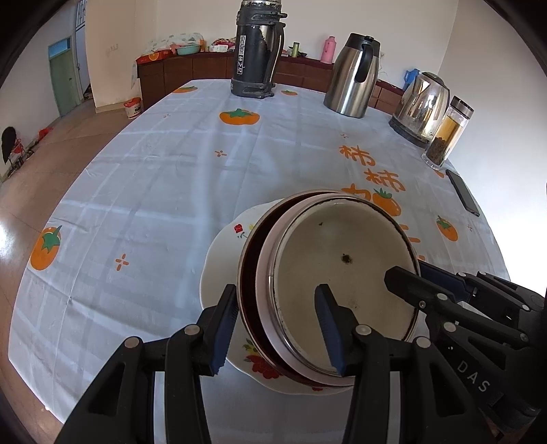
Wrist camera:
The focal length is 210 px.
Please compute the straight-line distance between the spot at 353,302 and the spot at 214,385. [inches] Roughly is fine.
approx 5in

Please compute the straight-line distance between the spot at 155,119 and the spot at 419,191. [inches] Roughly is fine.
approx 24in

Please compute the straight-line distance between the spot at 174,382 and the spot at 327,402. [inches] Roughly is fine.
approx 6in

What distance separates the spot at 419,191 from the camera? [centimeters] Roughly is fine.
The spot at 419,191 sits about 34cm away.

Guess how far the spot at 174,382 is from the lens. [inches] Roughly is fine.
2in from the camera.

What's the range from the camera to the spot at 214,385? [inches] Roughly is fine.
Estimated at 5in.

